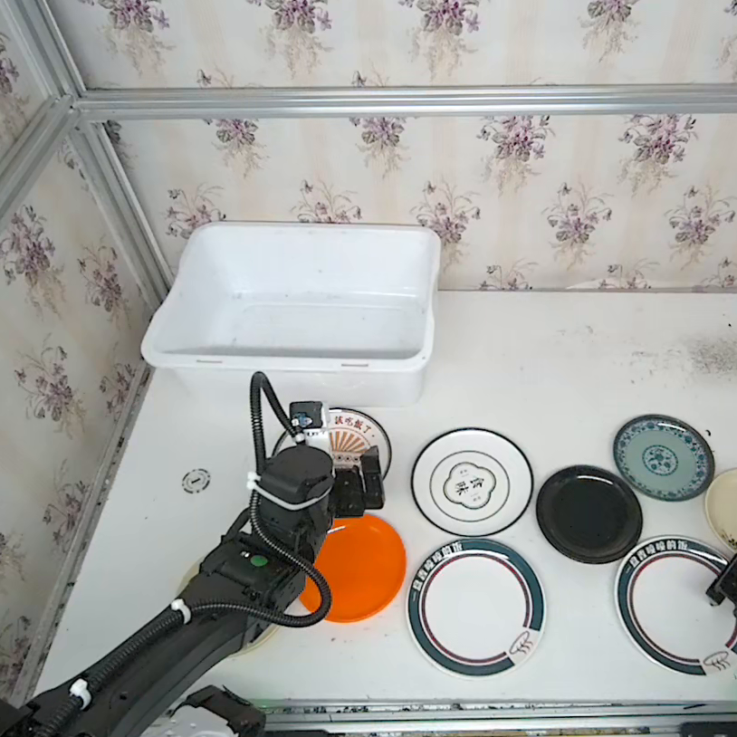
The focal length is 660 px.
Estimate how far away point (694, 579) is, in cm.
89.6
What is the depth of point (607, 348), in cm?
115.9
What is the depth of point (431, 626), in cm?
83.9
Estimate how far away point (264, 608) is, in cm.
59.4
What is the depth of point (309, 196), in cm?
115.7
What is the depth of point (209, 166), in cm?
111.0
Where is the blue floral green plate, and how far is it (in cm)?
(666, 459), 101.1 cm
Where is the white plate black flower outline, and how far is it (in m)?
(473, 482), 0.975 m
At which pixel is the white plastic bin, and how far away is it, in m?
(338, 315), 1.198 m
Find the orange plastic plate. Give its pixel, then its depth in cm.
(359, 555), 89.9 cm
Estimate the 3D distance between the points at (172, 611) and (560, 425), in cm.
64.5
